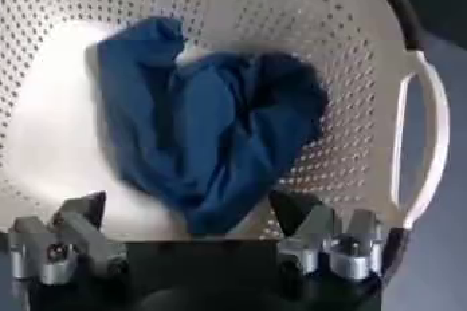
estimated width of the blue cloth at 215,119: 25.9 cm
the blue cloth at 215,119 depth from viewpoint: 46.9 cm
